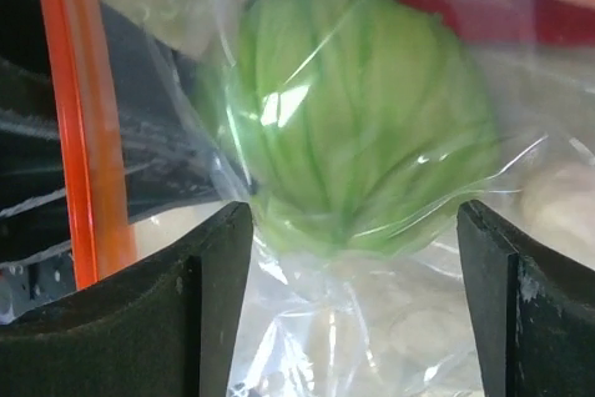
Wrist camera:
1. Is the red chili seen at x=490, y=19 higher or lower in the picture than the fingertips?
higher
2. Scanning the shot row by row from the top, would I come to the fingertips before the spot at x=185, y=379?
yes
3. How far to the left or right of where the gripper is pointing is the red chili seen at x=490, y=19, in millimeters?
right by 45 mm
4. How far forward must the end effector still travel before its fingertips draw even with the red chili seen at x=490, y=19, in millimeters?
~64 mm
